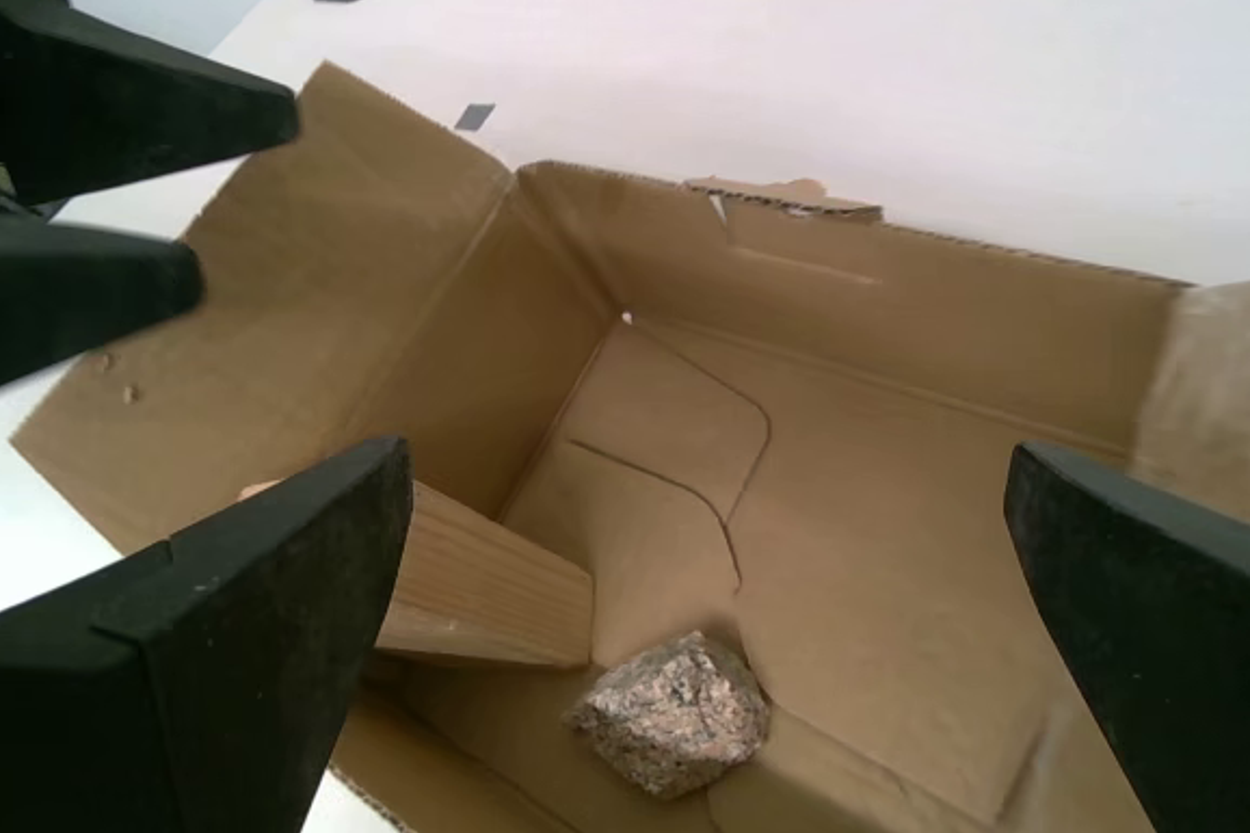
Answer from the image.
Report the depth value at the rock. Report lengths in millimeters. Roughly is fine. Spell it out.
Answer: two hundred seventy millimetres
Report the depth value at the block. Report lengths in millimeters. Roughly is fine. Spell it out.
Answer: two hundred fifty-eight millimetres
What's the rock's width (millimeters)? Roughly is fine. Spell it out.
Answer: fifty-eight millimetres
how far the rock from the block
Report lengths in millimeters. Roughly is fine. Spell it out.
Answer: seventy-two millimetres
